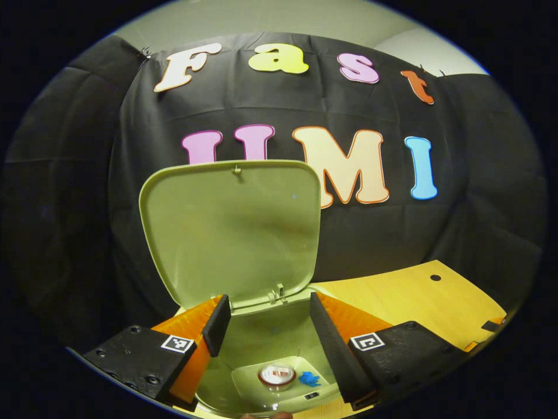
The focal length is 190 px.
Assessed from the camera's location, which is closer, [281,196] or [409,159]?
[281,196]

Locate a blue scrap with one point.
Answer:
(309, 379)

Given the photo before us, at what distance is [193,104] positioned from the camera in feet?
1.55

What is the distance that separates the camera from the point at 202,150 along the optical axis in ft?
1.68

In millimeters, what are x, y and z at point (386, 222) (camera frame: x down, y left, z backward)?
(52, -402, -613)

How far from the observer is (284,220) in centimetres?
19.1

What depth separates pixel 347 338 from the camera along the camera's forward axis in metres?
0.07

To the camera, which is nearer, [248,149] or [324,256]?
[248,149]

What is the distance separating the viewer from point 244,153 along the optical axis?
526mm

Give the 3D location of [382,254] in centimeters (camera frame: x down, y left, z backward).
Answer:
(20.1, -41.7, -64.6)

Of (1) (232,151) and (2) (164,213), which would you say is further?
(1) (232,151)

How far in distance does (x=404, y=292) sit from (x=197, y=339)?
715 mm

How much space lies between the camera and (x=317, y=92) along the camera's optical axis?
0.50 metres

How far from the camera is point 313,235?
0.21m

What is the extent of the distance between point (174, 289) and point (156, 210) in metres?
0.11

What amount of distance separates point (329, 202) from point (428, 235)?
1.813 feet

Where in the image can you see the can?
[277, 375]

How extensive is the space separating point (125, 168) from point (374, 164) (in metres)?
0.89

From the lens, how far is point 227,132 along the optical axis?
0.51 meters
